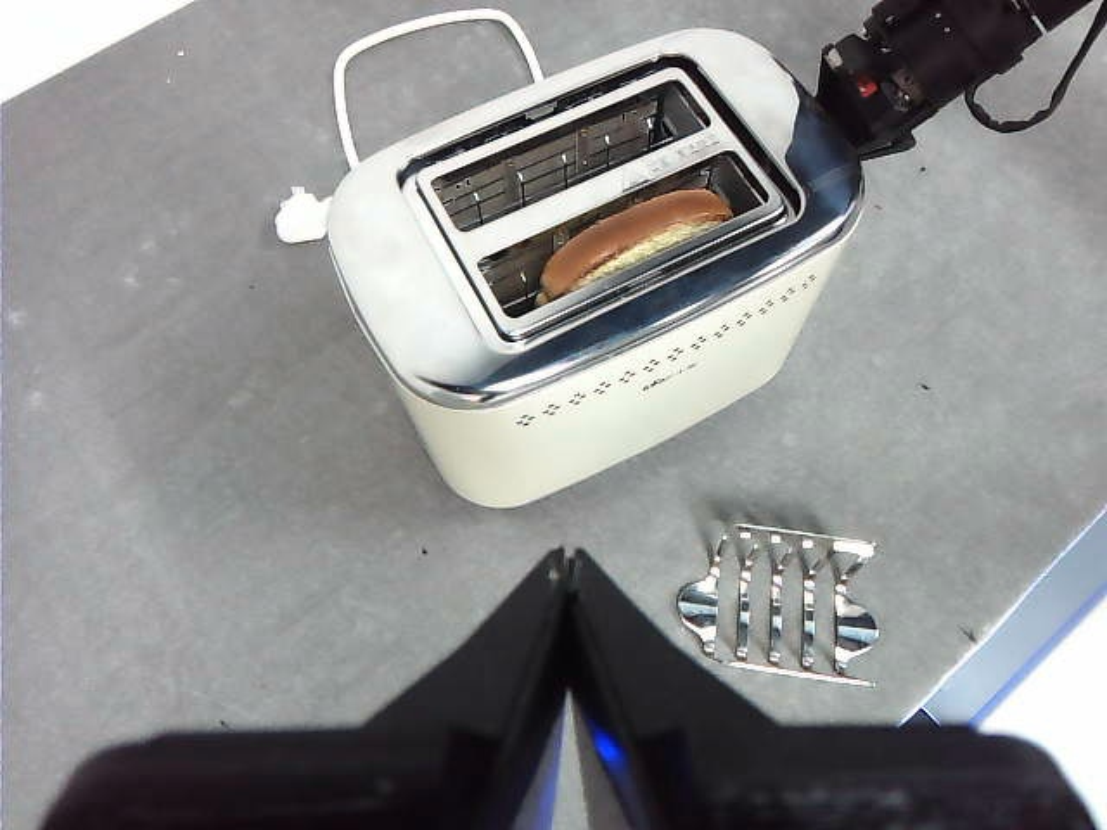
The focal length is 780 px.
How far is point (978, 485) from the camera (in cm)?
51.0
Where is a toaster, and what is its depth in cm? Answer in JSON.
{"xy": [528, 396], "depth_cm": 34.6}
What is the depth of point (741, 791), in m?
0.052
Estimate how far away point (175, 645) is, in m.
0.474
